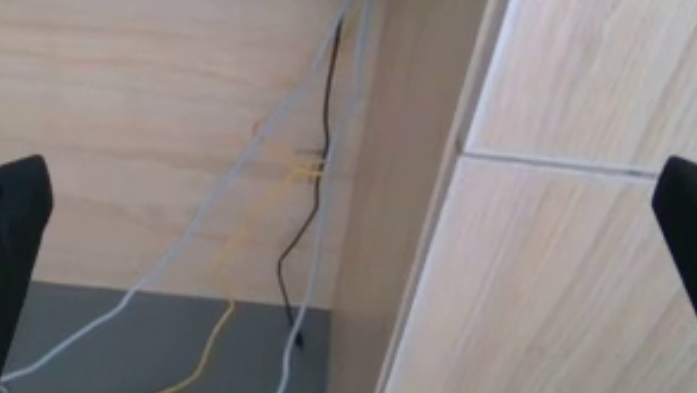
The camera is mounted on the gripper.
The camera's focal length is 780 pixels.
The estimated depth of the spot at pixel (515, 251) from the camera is 50.2 centimetres.
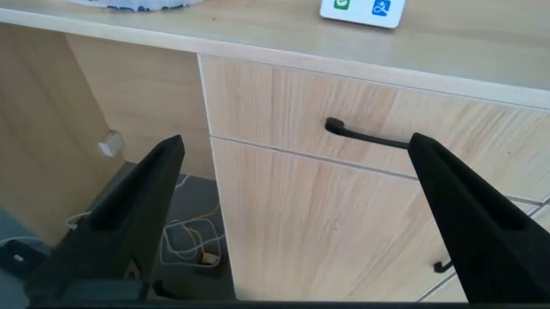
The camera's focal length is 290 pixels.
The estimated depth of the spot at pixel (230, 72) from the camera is 34.1 centimetres.
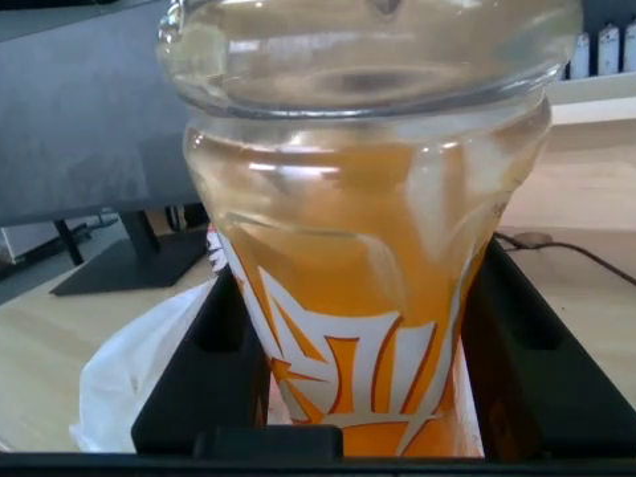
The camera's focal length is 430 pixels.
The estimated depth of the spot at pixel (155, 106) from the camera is 65.3 centimetres.
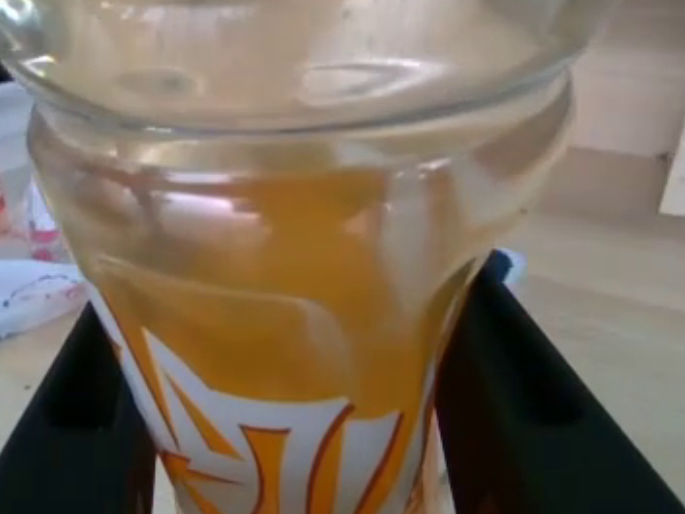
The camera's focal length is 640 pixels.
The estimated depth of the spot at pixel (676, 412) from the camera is 34.6 centimetres.
